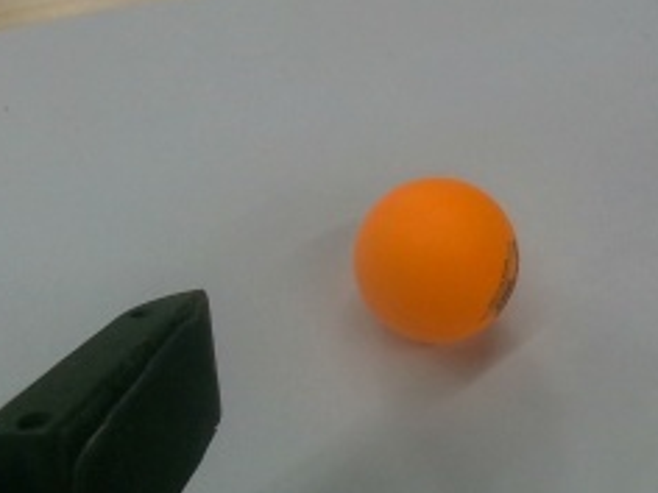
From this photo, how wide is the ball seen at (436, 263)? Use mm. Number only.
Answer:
37
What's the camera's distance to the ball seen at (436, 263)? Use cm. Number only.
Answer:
13.2
